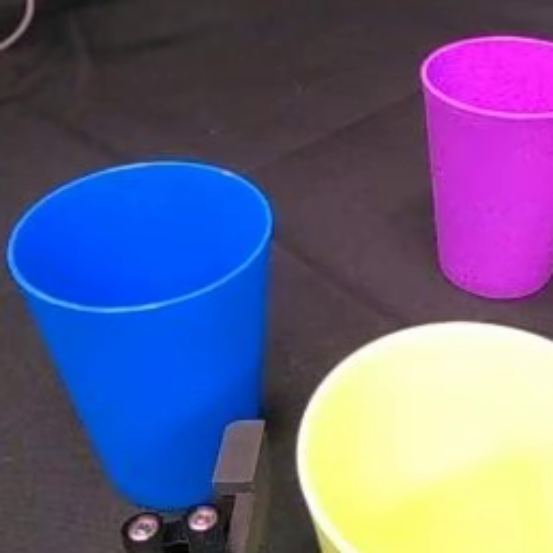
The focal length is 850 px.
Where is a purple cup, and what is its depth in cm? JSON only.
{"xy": [494, 136], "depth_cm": 26.3}
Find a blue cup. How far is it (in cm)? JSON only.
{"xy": [136, 264], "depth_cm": 24.5}
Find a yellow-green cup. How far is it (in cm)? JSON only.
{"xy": [474, 464], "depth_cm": 18.9}
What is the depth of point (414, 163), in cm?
39.3
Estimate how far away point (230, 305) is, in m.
0.195
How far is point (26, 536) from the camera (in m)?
0.226
